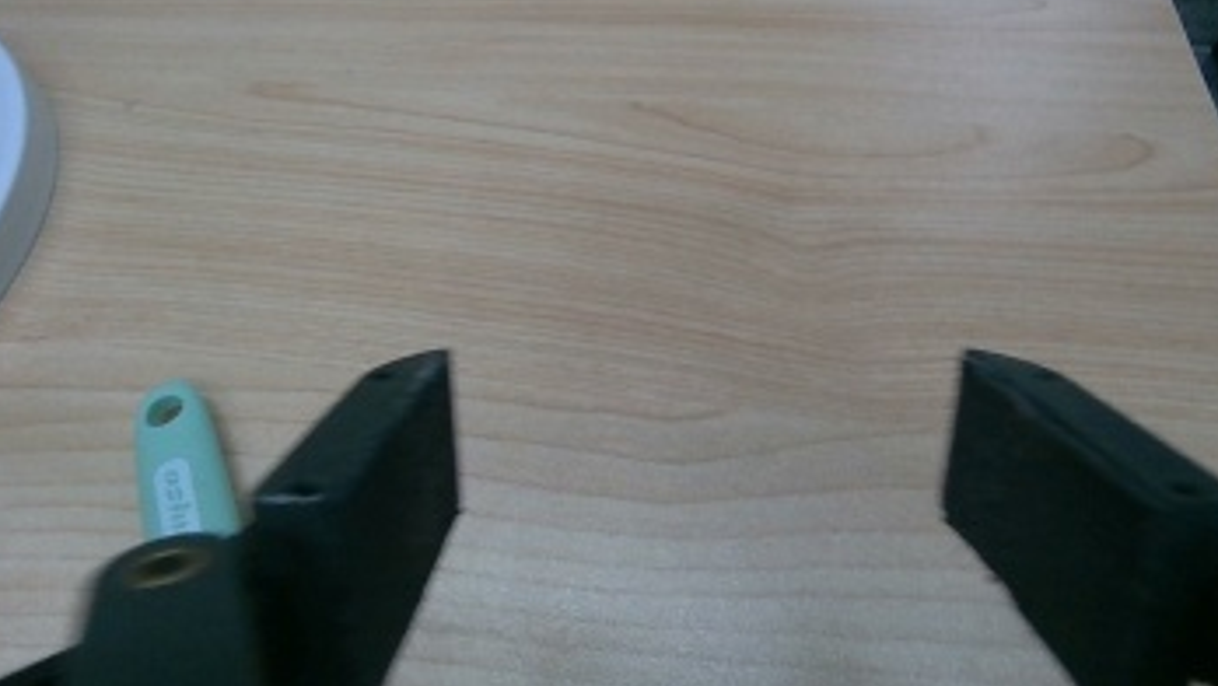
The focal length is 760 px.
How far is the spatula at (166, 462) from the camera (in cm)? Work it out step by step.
Physical size ≈ 1.6 cm
Opposite edges: (137, 467), (220, 455)
Apparent size = √((220 − 137)² + (467 − 455)²) = 84 px
Depth = focal length × physical size / apparent size = 760 × 1.6 / 84 = 14.5 cm
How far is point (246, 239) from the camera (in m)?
0.196
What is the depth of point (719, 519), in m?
0.150
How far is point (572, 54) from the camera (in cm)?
23.0
